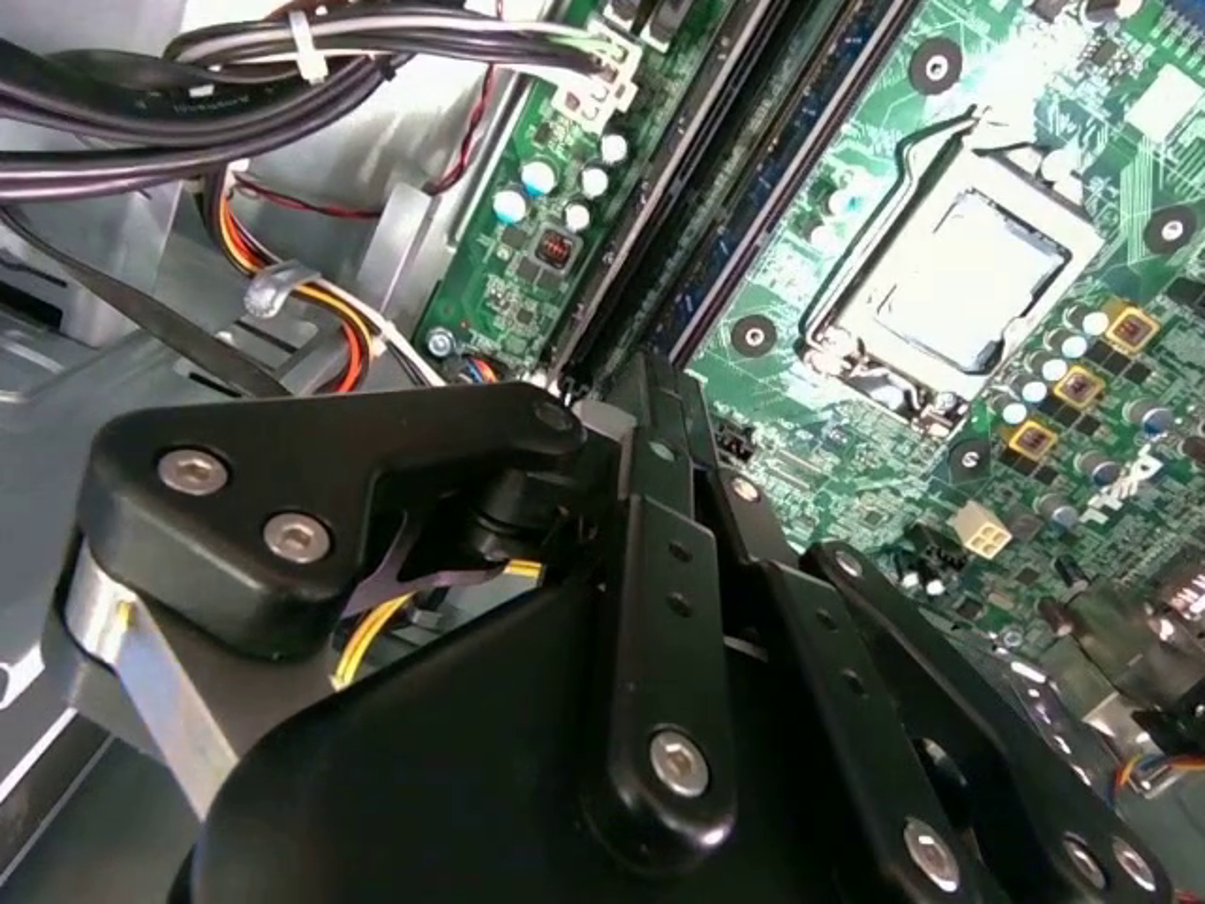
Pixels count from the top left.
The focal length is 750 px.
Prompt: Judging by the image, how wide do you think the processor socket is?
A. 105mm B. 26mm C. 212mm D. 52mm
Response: D

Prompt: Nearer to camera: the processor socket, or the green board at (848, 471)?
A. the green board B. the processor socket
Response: B

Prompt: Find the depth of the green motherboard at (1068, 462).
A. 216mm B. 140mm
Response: A

